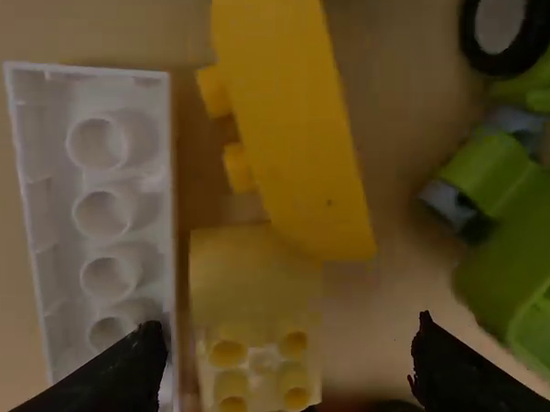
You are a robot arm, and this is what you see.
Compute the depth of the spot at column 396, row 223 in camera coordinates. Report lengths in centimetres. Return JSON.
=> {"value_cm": 11.2}
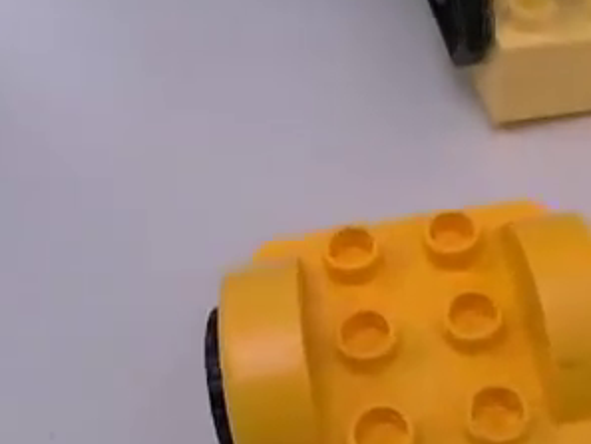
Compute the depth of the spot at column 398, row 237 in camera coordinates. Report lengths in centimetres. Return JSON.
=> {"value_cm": 12.8}
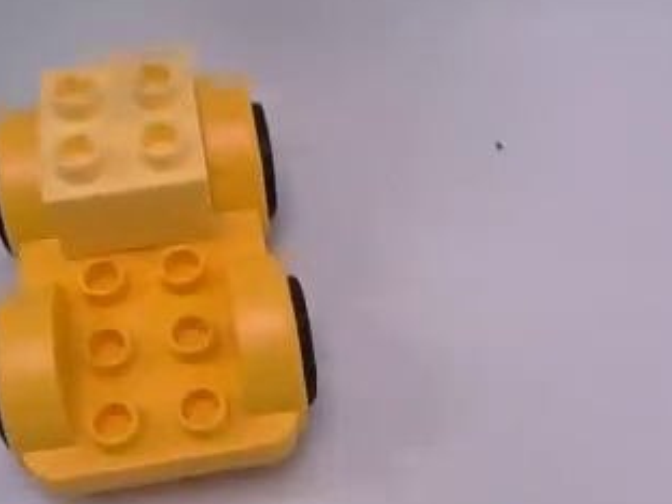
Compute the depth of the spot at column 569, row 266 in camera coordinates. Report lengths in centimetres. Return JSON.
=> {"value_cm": 20.0}
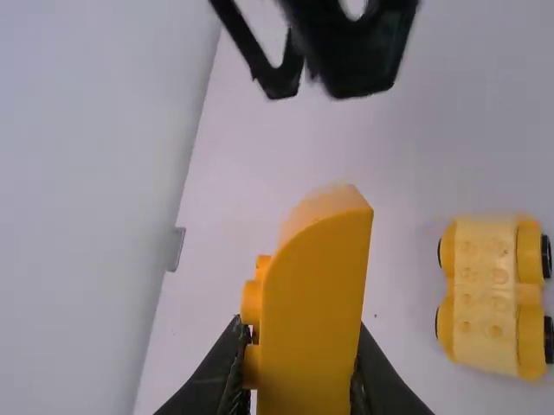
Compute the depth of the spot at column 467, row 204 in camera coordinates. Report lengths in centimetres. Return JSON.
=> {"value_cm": 25.2}
